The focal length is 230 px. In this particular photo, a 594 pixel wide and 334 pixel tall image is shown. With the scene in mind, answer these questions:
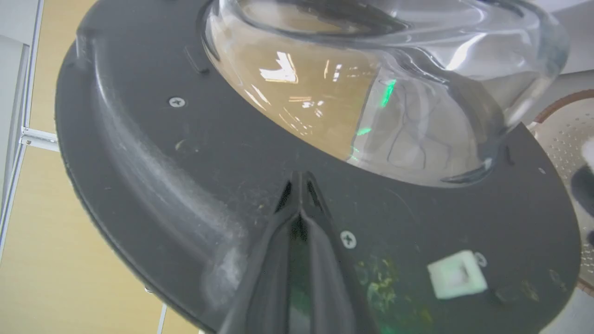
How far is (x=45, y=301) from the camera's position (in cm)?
57.1
